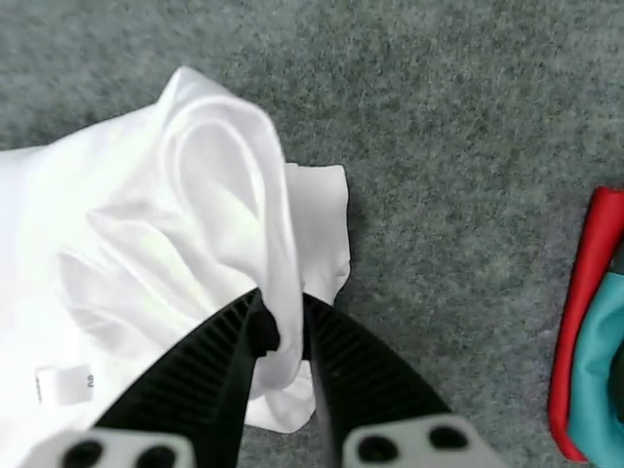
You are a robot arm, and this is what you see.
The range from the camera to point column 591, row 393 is 8.2 inches.
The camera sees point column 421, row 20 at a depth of 7.8 inches.
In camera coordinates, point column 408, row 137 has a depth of 8.1 inches.
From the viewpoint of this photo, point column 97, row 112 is 7.5 inches away.
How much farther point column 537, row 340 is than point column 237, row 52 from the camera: 1.6 inches.
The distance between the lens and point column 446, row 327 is 8.9 inches.
